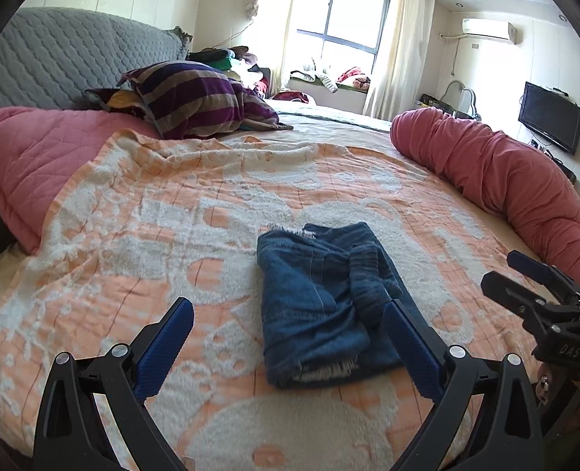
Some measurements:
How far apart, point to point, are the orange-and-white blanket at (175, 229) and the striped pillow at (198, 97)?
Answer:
about 17.3 inches
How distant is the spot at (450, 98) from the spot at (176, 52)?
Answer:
about 135.1 inches
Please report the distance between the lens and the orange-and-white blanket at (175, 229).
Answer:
about 13.2 inches
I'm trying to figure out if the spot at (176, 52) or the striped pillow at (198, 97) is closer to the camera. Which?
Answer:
the striped pillow at (198, 97)
